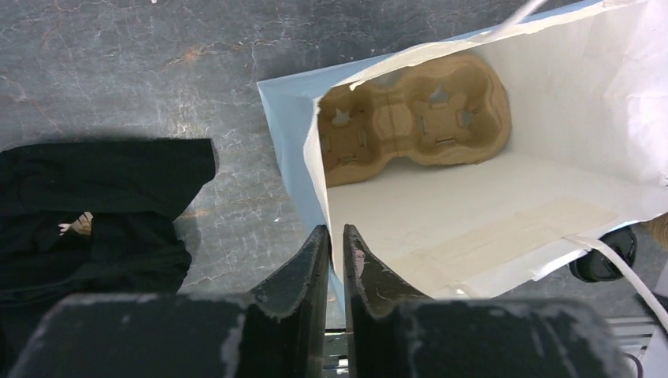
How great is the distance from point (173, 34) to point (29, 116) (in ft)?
0.515

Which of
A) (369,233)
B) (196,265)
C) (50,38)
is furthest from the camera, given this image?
(196,265)

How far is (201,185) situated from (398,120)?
0.741 ft

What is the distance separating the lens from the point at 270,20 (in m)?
0.351

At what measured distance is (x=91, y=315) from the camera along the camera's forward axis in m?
0.033

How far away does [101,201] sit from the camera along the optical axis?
1.028ft

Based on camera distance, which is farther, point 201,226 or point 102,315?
point 201,226

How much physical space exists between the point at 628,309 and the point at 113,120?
0.890 meters

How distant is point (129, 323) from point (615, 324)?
859 mm

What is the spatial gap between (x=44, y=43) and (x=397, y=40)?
0.348 m

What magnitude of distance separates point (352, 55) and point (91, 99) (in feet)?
0.886

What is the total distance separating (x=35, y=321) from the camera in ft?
1.008

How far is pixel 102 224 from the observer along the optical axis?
31.9 cm

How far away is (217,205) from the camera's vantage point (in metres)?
0.391

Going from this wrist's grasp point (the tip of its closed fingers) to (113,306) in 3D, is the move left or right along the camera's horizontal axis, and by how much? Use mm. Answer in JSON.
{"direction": "left", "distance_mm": 20}

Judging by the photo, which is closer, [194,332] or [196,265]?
[194,332]

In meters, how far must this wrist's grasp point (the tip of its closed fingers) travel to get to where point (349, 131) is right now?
0.239

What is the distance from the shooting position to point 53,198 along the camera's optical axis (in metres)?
0.295

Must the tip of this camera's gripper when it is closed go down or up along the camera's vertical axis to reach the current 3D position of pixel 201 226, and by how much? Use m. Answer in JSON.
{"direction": "down", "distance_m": 0.023}

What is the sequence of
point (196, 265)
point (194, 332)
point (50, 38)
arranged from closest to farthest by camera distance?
point (194, 332) < point (50, 38) < point (196, 265)

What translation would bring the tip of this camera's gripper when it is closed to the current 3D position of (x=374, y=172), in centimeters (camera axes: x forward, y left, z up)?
(21.5, -3.9, 3.8)

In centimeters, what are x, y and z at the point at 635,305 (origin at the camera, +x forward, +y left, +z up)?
(64.8, -56.8, -22.2)

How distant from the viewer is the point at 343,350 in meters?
0.496

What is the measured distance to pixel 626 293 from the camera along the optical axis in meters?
0.630

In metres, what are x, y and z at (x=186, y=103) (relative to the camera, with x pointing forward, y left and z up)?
(0.353, 0.159, 0.090)

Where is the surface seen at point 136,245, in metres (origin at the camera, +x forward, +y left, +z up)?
(0.322, 0.193, -0.052)
